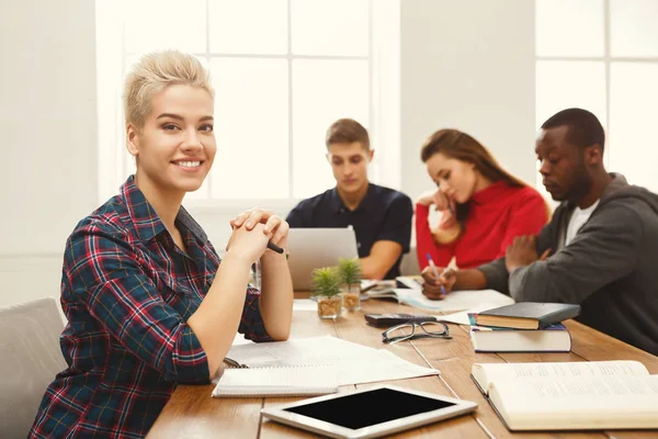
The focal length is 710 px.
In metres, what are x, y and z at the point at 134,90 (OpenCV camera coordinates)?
(-0.39, -0.26, 1.41)

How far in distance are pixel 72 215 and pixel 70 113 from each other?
1.88 ft

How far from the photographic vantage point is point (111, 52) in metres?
4.18

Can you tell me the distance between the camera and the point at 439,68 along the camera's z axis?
13.8ft

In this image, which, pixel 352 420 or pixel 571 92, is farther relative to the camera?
pixel 571 92

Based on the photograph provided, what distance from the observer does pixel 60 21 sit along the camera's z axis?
3967 mm

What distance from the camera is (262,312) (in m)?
1.57

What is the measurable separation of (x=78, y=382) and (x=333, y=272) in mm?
815

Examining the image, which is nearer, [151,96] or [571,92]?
[151,96]

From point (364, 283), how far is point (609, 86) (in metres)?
2.91

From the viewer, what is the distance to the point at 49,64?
3957 mm

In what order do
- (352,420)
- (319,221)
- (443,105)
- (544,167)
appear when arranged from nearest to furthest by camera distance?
1. (352,420)
2. (544,167)
3. (319,221)
4. (443,105)

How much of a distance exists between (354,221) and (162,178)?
2139 millimetres

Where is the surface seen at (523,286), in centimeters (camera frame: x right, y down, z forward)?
(58, 20, 212)

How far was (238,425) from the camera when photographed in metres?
0.96

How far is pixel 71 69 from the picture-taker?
397 cm

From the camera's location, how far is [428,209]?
3463mm

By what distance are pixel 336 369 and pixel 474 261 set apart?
2.05 m

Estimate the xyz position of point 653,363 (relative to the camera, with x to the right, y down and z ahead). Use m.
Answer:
(0.58, 0.26, 1.27)

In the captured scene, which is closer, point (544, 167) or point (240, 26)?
point (544, 167)

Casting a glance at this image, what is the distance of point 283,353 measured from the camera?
142 cm

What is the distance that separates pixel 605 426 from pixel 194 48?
3.86 meters

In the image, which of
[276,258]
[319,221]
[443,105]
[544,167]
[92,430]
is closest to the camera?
[92,430]
